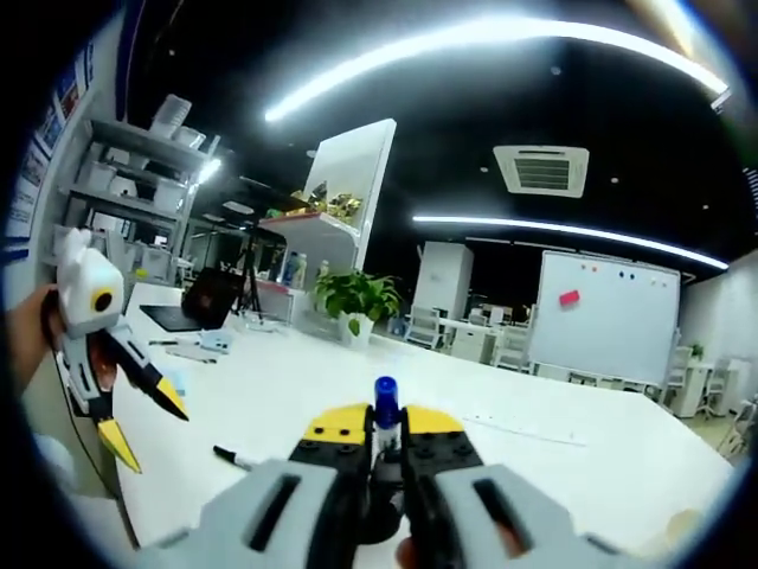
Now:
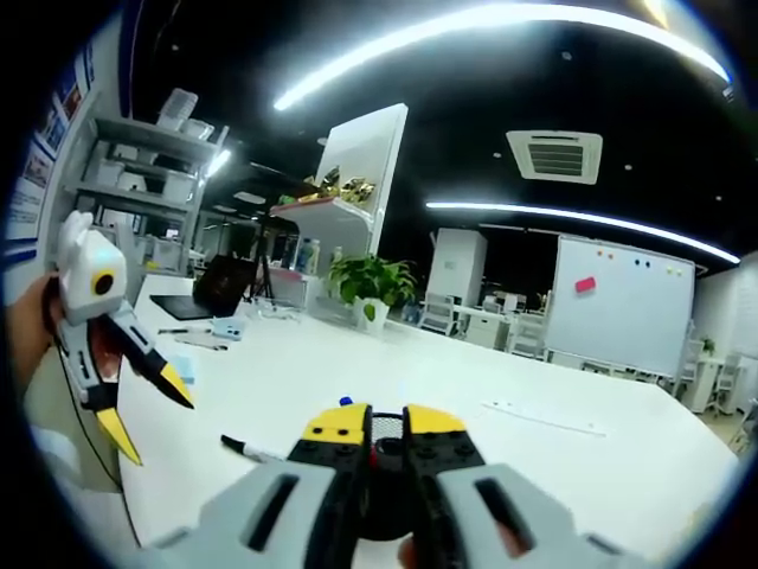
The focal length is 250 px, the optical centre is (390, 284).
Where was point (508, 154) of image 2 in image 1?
[495, 169]
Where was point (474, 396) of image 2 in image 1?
[456, 410]
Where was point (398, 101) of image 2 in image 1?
[387, 116]
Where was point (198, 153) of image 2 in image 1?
[188, 162]
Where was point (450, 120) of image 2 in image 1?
[438, 134]
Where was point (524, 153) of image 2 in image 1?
[510, 168]
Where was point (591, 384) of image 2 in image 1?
[578, 395]
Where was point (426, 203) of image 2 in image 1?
[413, 216]
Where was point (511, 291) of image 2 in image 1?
[497, 303]
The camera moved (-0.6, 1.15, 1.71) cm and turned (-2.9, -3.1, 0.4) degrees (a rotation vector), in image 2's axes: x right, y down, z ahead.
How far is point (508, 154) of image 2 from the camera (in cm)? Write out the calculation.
Match in image 1: (495, 169)
Lens distortion: too large to triangulate
Estimated depth ≈ 243.6 cm
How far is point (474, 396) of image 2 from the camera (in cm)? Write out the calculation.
Match in image 1: (456, 410)
Lens distortion: too large to triangulate
Estimated depth ≈ 49.2 cm
